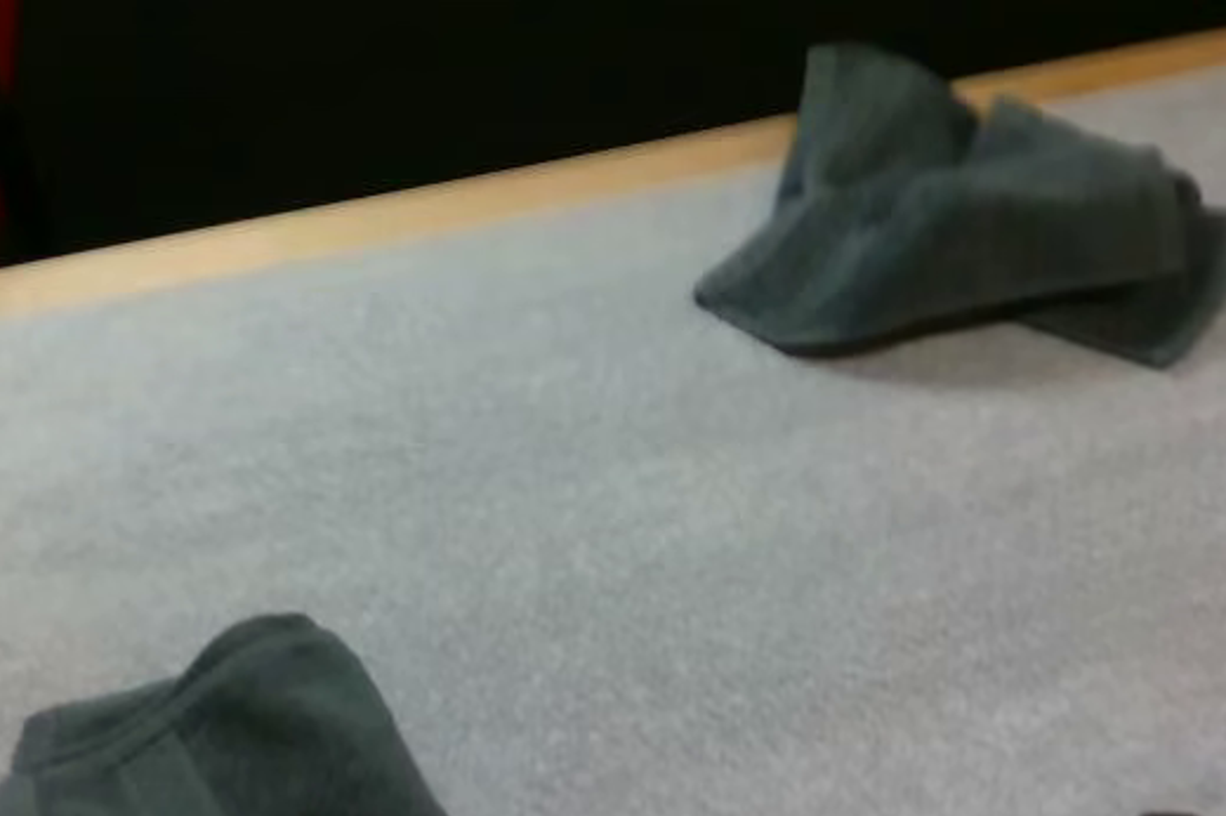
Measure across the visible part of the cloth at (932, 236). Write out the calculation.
Actual span ≈ 24.2 cm
Opposite edges: (782, 182), (1201, 334)
Apparent span = √((1201 - 782)² + (334 - 182)²) = 446 px
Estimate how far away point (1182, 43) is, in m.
0.932
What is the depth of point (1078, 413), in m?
0.657
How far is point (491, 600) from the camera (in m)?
0.593
